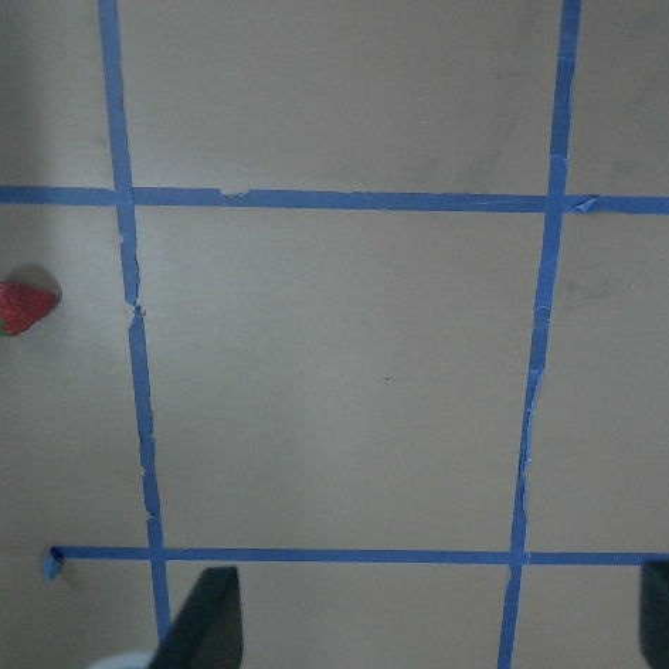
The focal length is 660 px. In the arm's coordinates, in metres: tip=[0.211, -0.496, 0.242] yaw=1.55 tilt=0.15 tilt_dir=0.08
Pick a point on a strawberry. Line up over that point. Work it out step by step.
Strawberry: at (10, 305)
Spot straight below the gripper: (403, 337)
Gap right in the image ~ -0.217 m
Gap up in the image ~ 0.033 m
Image right, in the arm's axes = (cos(yaw), sin(yaw)) = (cos(1.55), sin(1.55)) = (0.021, 1.000)
Image up, in the arm's axes = (-sin(yaw), cos(yaw)) = (-1.000, 0.021)
Move = gap right * image right + gap up * image up = -0.217 * (0.021, 1.000) + 0.033 * (-1.000, 0.021) = (-0.038, -0.216) m
Goal = tip + move = (0.211, -0.496) + (-0.038, -0.216) = (0.173, -0.712) m
Length of the move = sqrt((-0.038)**2 + (-0.216)**2) = 0.219 m
Lined up before the move (within 0.02 m)? 0.219 >= 0.02, so no
